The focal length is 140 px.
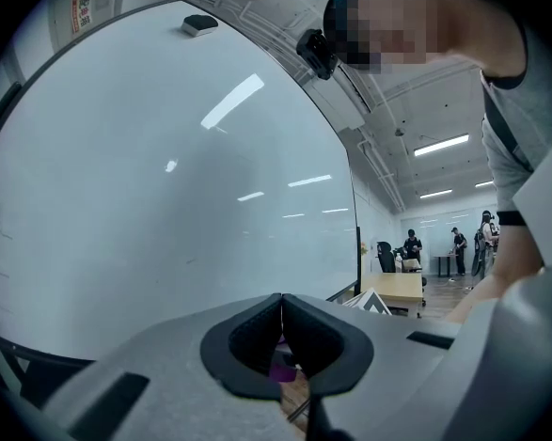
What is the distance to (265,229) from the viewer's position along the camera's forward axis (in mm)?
269

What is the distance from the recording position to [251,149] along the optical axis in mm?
266

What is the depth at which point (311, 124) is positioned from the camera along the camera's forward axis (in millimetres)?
510

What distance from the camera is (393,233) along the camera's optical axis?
446.1cm

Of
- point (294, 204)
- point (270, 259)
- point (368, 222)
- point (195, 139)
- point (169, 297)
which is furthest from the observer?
point (368, 222)

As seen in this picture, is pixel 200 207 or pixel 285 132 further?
pixel 285 132

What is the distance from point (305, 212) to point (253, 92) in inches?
13.47

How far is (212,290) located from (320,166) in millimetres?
504

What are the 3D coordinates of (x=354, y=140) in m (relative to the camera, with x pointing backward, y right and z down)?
(-2.586, 1.649, -1.712)

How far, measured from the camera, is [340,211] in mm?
603

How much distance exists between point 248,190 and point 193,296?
189 mm

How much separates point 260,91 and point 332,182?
1.391 feet

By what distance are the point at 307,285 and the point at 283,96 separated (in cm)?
58.7

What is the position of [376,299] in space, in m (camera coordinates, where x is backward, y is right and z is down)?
(-0.146, 0.129, 0.102)

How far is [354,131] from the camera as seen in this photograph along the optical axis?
2.345m

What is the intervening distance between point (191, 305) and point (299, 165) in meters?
0.397

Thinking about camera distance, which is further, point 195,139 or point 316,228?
point 316,228

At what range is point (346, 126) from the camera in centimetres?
183.7

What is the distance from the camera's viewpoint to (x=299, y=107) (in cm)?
45.8

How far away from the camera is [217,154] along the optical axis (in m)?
0.212

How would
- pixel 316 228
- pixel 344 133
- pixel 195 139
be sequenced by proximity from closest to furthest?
1. pixel 195 139
2. pixel 316 228
3. pixel 344 133

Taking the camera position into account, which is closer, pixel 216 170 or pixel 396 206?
pixel 216 170

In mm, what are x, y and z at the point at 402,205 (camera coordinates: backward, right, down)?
(-4134, 4590, -566)
